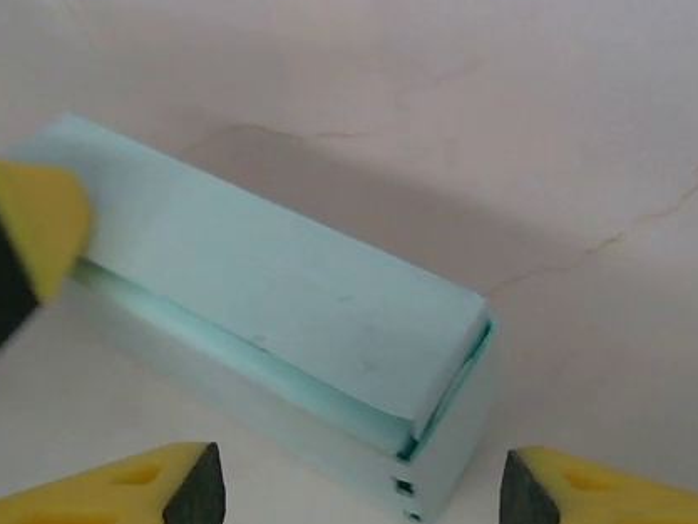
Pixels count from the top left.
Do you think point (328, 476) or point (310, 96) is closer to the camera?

point (328, 476)

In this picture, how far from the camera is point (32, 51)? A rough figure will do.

38 centimeters

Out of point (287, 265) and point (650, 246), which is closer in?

point (287, 265)

